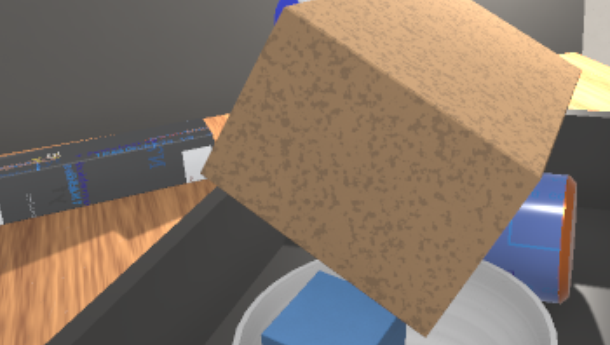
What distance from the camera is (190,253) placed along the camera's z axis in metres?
0.414

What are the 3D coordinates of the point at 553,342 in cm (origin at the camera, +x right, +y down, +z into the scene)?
(11.2, 7.6, 33.6)

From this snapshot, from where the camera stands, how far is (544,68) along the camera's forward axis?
16.36 inches

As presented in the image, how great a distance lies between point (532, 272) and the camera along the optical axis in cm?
40.7

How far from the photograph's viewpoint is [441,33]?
374 mm

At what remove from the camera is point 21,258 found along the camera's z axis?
551 mm

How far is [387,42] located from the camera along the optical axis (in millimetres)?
322

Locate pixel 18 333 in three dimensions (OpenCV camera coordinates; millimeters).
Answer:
(-168, 94, 472)

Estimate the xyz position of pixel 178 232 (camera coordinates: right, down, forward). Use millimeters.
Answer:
(-66, 31, 409)

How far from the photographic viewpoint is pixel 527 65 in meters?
0.403

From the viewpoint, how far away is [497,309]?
1.277ft

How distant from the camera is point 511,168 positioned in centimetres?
28.1
